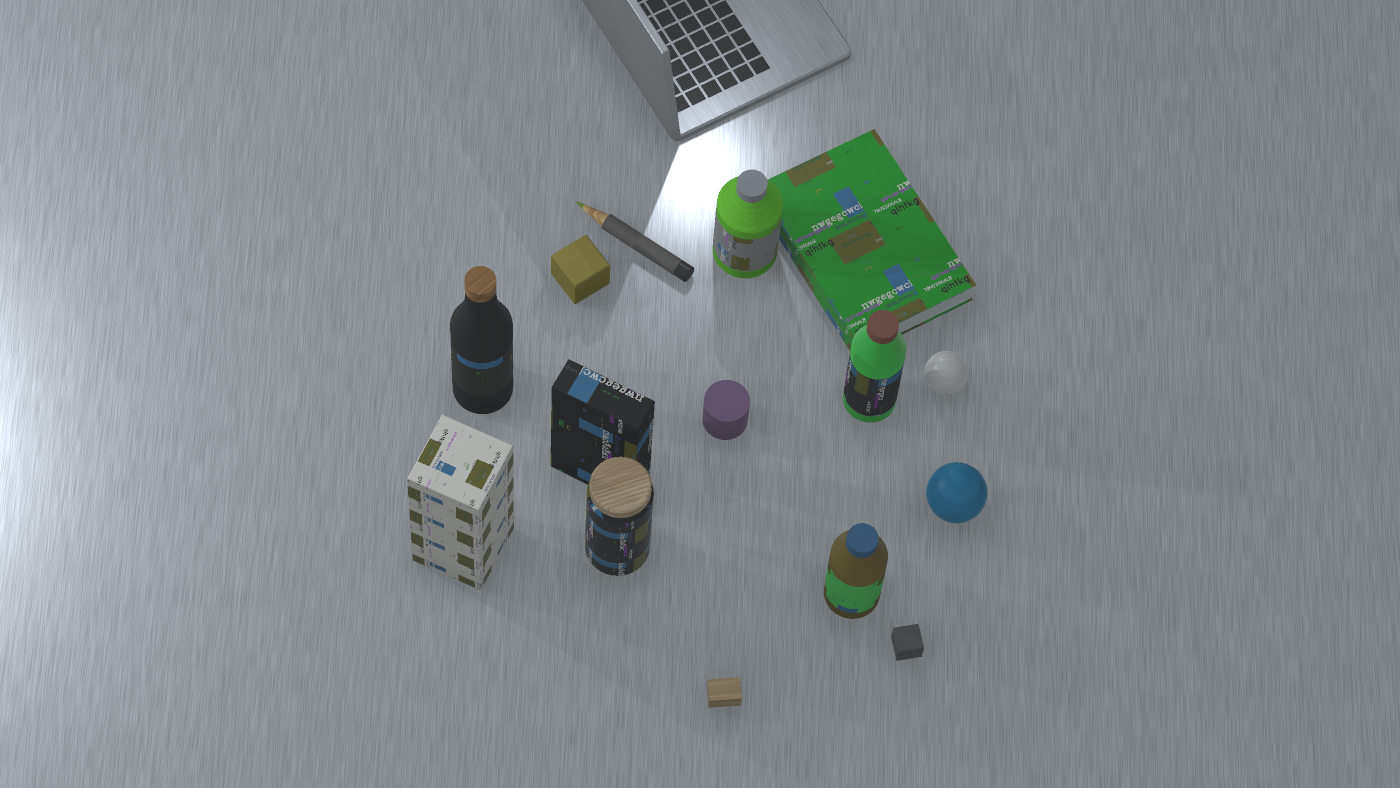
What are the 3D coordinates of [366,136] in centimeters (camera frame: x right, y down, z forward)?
(-33.9, -26.2, 394.9)

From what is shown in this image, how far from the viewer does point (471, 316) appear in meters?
3.664

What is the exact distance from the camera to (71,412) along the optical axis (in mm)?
3803

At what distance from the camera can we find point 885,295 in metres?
3.858

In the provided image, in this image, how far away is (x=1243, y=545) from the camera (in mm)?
3793

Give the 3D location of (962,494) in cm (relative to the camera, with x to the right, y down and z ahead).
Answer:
(25.3, 9.7, 374.3)

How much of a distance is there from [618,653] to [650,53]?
59.5 cm

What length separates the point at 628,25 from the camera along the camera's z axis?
3.859 meters

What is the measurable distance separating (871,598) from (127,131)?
90.6 centimetres

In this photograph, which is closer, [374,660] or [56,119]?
[374,660]

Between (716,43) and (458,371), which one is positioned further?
(716,43)

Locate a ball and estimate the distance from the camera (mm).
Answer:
(956, 492), 3743 mm

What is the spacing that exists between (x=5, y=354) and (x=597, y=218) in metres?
0.602

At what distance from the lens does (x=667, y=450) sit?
381.2 cm

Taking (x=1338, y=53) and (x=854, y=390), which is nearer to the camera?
(x=854, y=390)

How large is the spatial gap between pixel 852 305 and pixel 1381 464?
54.5cm

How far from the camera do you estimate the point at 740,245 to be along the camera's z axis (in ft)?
12.581

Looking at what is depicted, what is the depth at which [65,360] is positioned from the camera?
3.827 metres
